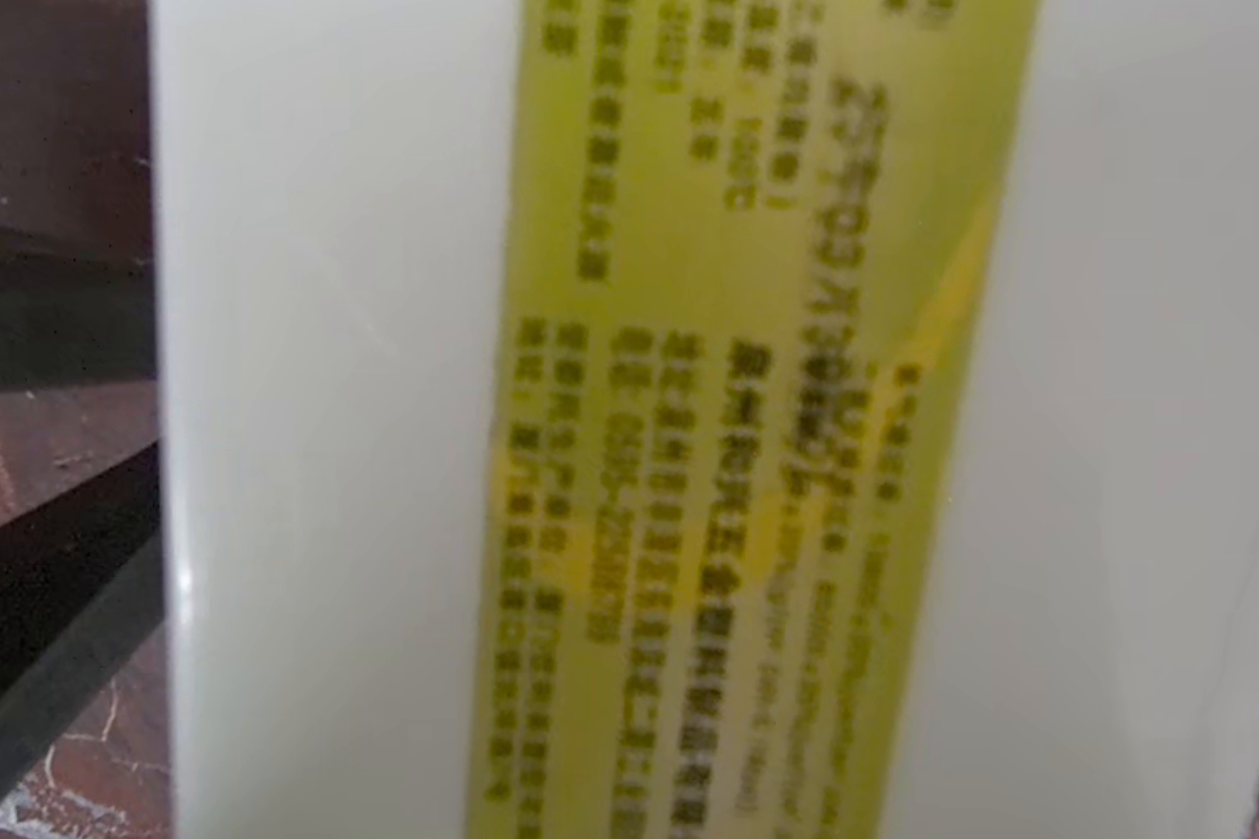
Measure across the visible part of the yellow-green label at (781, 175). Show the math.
Real size ≈ 3.1 cm
Edge pixels: (515, 152), (1000, 194)
Size in pixels = √((1000 − 515)² + (194 − 152)²) = 487 px
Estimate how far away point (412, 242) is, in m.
0.071
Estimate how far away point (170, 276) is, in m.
0.072
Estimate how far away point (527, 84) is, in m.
0.069
